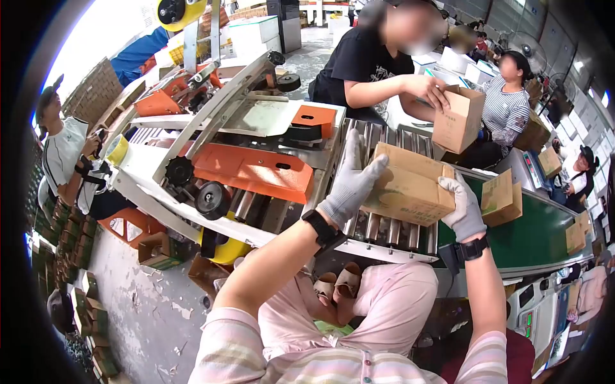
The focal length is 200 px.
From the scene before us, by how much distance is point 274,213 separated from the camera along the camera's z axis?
60.0 centimetres

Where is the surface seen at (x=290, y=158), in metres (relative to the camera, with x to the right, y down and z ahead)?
(-0.079, -0.092, 0.462)

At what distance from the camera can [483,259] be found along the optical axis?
0.25m

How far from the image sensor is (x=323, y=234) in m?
0.30

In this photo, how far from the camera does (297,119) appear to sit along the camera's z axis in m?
0.52

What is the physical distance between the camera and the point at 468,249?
0.27 metres

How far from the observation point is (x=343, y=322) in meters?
0.64

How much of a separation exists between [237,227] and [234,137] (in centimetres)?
30.9

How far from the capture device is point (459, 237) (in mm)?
301

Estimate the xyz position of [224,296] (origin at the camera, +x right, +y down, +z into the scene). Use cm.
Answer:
(-14.4, 14.4, 23.5)

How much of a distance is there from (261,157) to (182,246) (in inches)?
36.36

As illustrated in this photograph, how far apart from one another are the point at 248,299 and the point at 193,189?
0.864 ft

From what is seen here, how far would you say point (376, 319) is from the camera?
16.65 inches

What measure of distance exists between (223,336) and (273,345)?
39.5 cm

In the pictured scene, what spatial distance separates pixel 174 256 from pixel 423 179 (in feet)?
4.02

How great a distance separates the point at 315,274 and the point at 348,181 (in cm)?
69.7

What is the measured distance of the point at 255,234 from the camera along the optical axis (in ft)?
1.50

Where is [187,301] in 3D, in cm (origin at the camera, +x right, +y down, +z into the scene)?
(-79.0, 60.9, 82.6)
